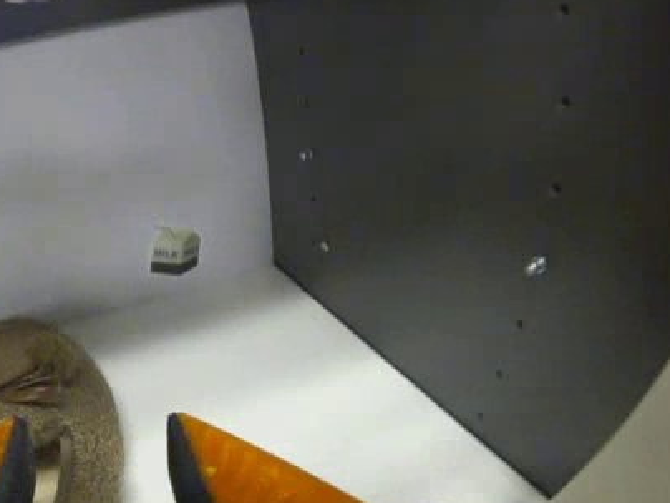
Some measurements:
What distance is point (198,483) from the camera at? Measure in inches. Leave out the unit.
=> 4.4
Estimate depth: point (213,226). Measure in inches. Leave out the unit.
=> 13.9
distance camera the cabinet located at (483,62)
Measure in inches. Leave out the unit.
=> 7.0
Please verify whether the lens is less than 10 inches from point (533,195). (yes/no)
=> Yes
